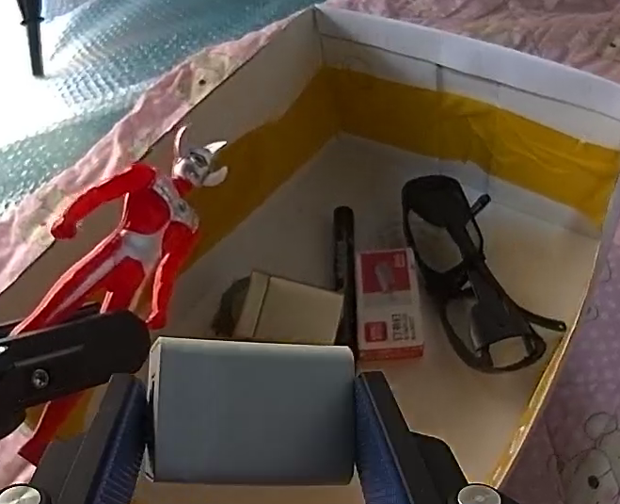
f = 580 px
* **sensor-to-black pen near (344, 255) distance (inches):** 14
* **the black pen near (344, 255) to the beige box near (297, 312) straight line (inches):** 3
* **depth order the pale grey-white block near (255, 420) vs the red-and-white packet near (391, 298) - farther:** red-and-white packet
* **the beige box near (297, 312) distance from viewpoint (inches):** 12
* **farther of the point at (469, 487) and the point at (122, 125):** point at (122, 125)
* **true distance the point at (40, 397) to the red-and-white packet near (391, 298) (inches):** 9
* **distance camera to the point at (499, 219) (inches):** 15
